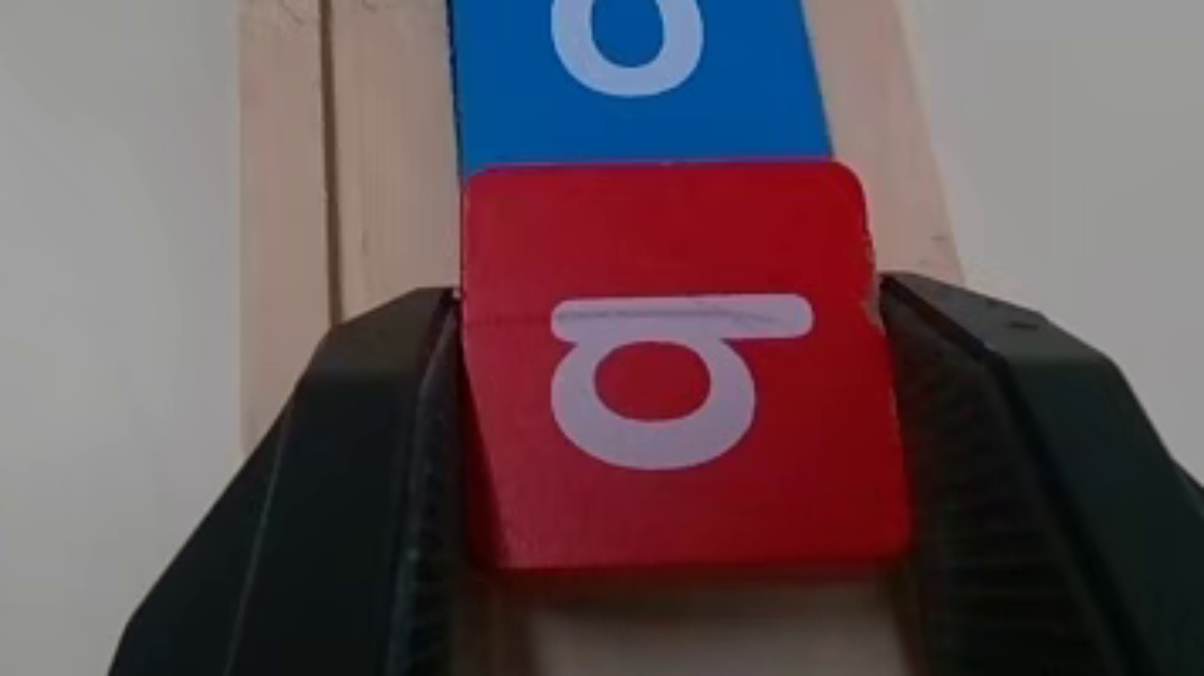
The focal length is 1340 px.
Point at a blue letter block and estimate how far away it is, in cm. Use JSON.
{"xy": [630, 25], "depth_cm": 11.4}
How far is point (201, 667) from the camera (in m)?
0.063
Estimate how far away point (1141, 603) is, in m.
0.063
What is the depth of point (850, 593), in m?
0.095
